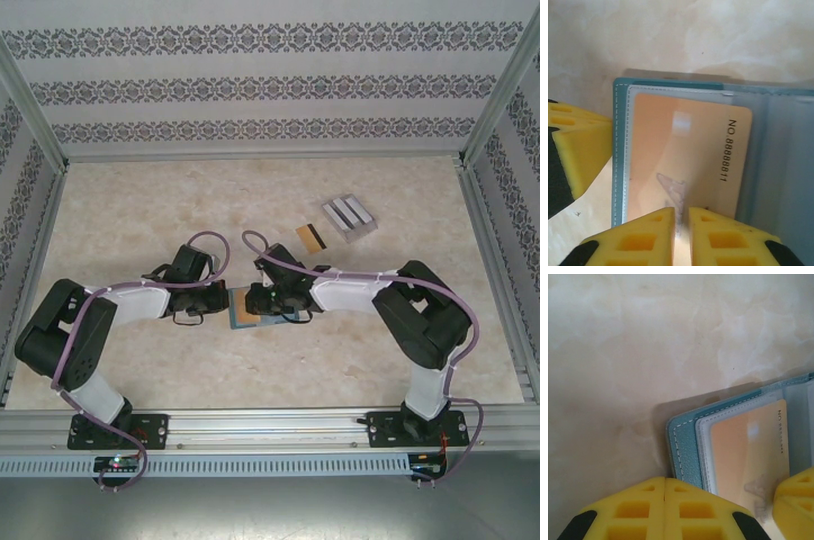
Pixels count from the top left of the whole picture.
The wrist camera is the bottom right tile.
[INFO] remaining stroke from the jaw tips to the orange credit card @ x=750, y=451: 1.6 centimetres.
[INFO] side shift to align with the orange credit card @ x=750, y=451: 4.1 centimetres to the right.
